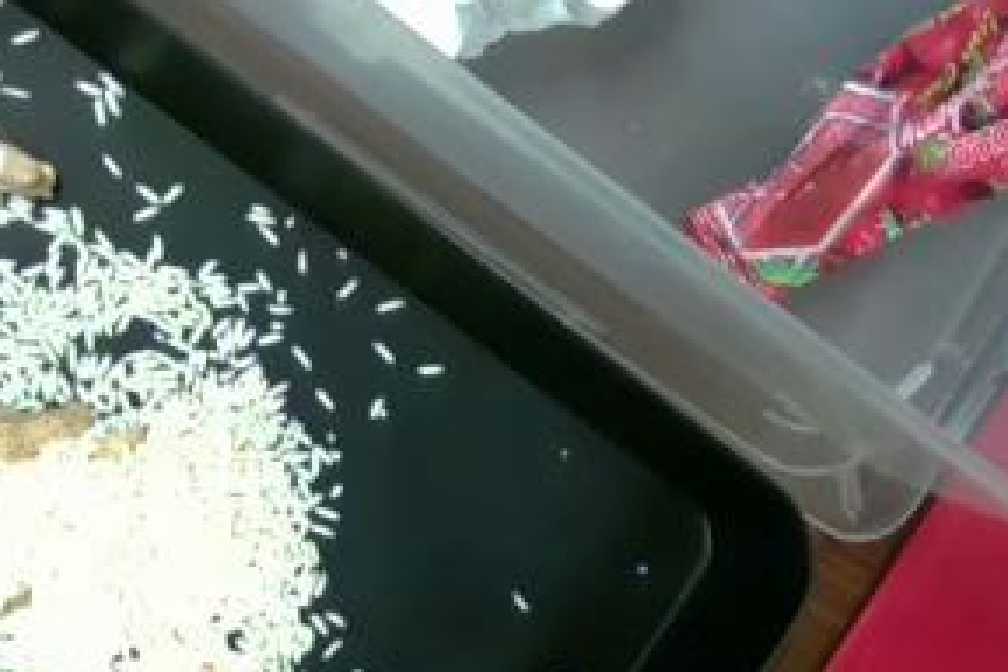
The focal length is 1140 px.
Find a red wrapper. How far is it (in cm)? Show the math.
Location: (964, 113)
Opposite edges: (852, 82), (922, 223)
Size in the image = √((922 − 852)² + (223 − 82)²) = 157 px
True size ≈ 4.3 cm
Distance = focal length × true size / size in the image = 1140 × 4.3 / 157 = 31.2 cm
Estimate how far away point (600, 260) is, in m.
0.284
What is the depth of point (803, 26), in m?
0.322
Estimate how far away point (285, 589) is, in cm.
29.4
